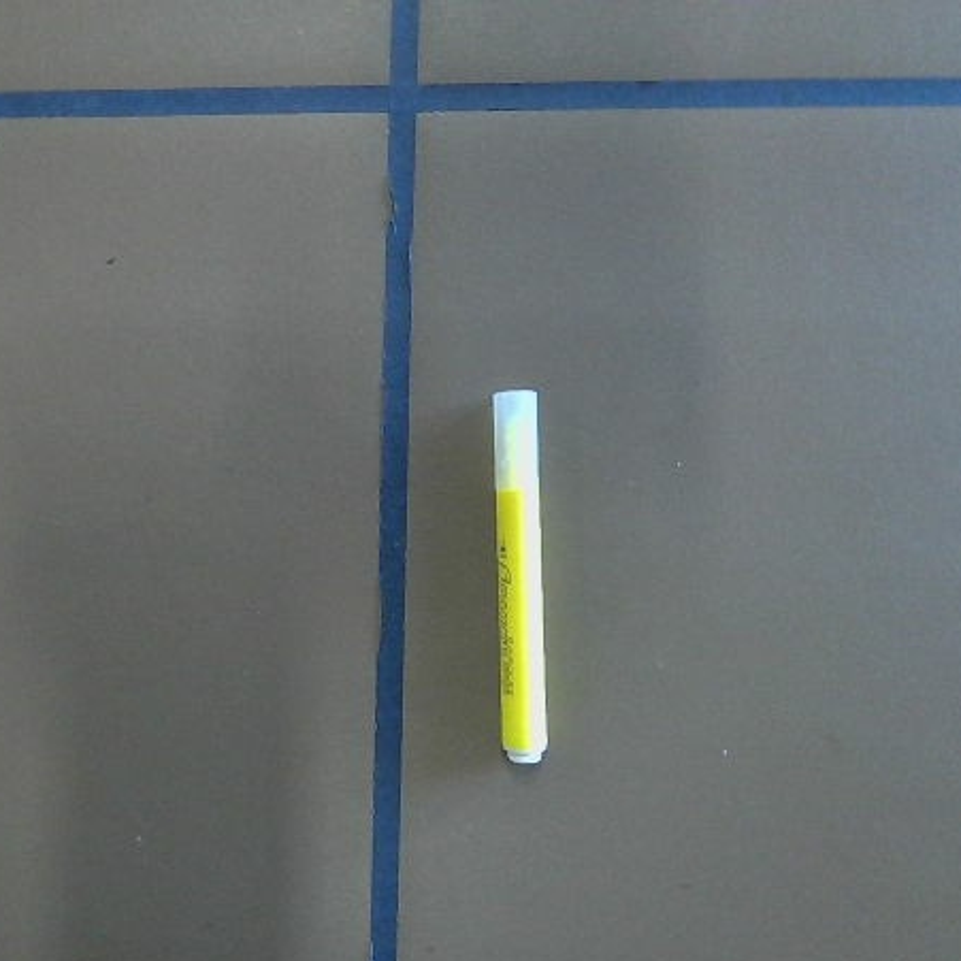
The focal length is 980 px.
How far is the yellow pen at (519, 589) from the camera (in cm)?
34.7
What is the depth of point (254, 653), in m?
0.369
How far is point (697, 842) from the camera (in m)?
0.356
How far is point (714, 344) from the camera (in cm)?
35.7
